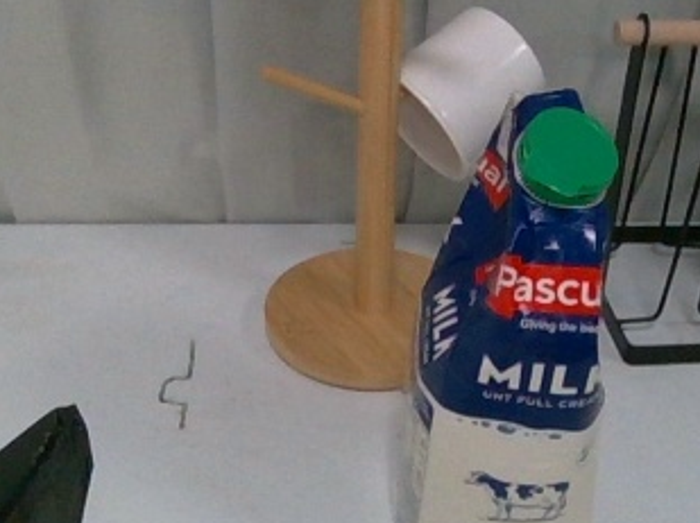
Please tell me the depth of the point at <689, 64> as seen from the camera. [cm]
Around 52.2 centimetres.

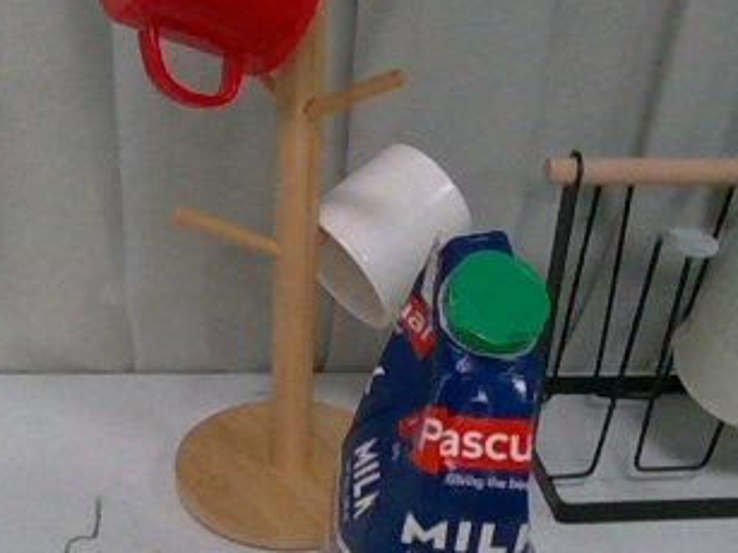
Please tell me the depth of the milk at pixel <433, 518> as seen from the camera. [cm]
Around 28.0 centimetres.

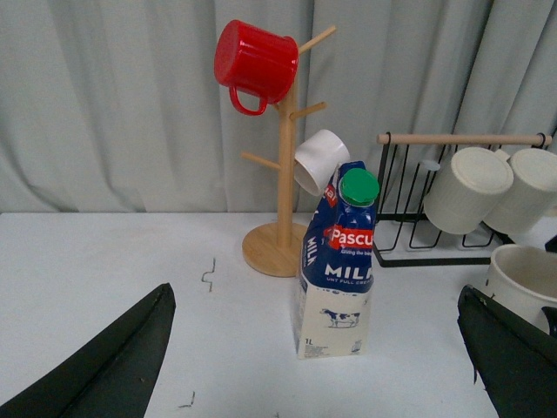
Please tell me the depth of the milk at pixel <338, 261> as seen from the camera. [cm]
Around 28.0 centimetres.

